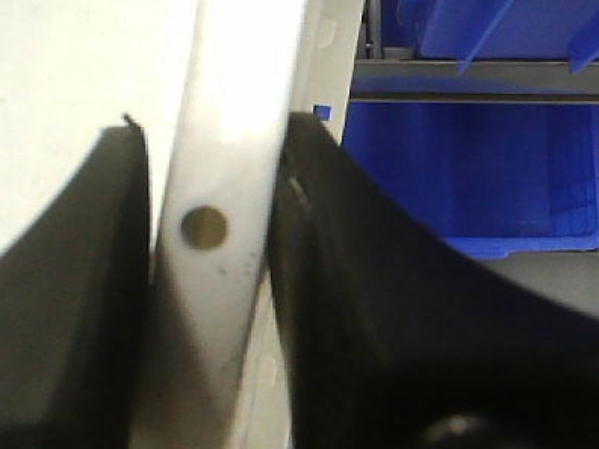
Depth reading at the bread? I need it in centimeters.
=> The camera can't see the bread from here.
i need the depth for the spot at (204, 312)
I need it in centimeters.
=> 10.5 cm, roughly.
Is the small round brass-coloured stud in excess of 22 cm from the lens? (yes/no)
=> No.
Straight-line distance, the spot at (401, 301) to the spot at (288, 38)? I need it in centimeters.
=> Around 5.1 cm, point to point.
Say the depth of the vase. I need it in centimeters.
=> I'd need a view that shows the vase, and this one doesn't.
